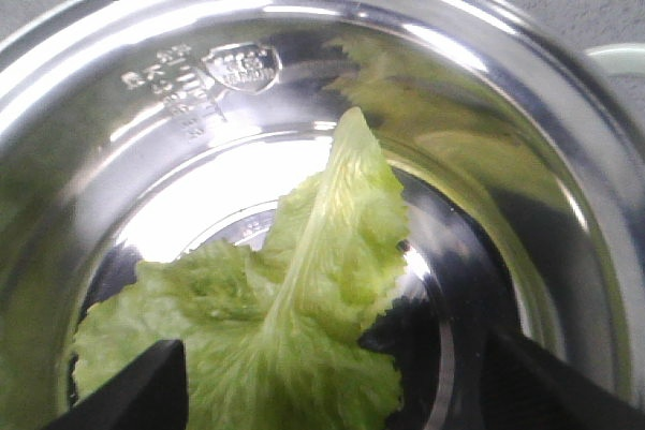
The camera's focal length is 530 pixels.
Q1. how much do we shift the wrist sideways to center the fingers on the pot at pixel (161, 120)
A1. left: 3 in

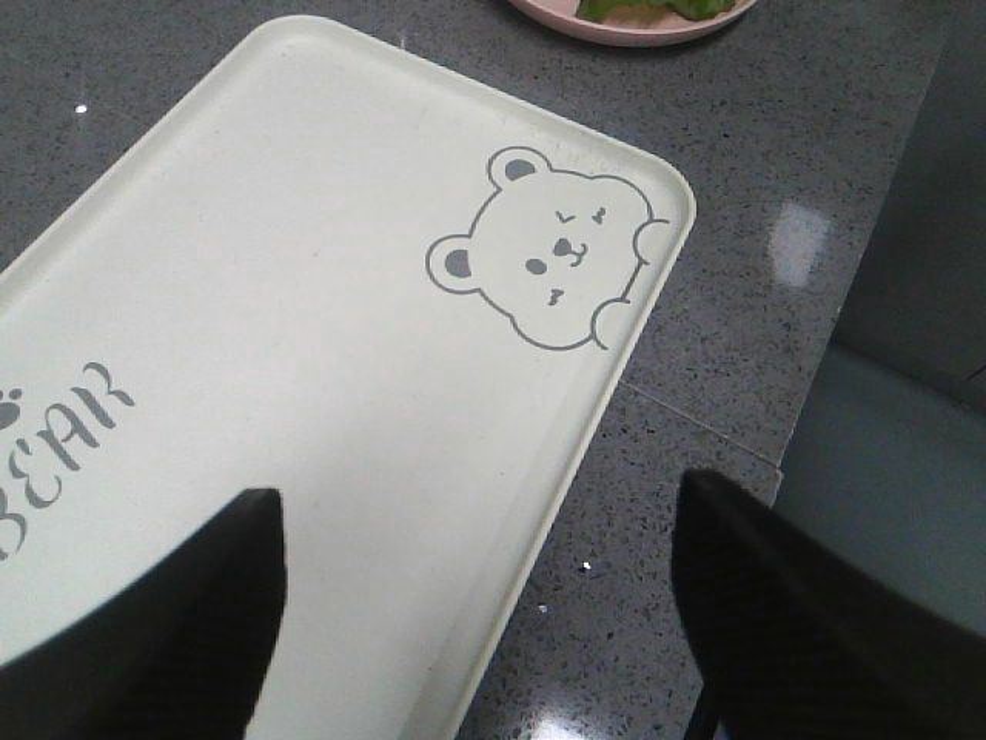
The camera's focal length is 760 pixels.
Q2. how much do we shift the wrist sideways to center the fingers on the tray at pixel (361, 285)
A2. left: 2 in

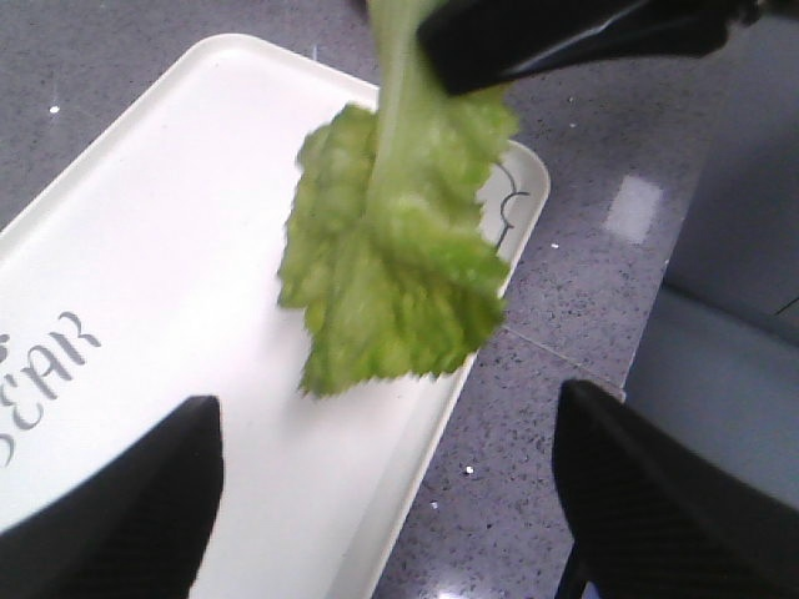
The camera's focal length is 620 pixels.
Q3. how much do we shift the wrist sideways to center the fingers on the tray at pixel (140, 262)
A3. left: 5 in

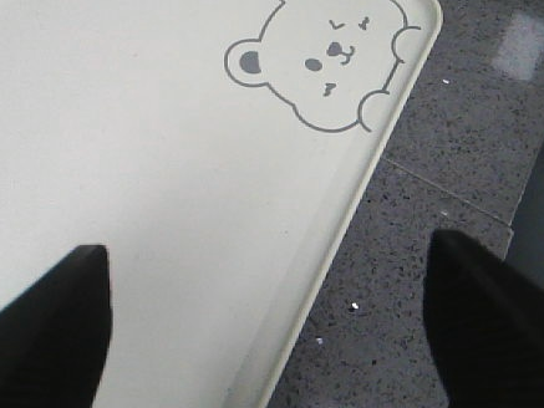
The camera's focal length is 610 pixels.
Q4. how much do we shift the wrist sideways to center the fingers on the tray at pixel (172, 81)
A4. left: 2 in

